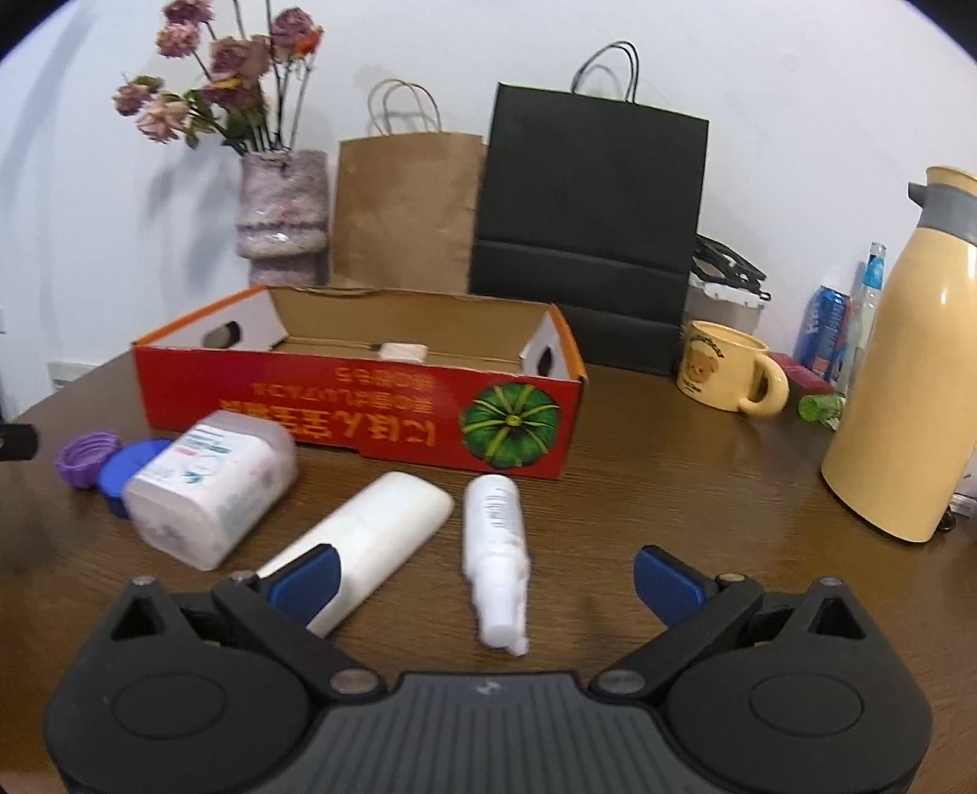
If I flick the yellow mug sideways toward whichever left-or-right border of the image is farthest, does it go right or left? Left.
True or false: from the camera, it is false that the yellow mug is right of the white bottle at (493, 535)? False.
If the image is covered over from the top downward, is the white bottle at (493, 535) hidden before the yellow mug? No.
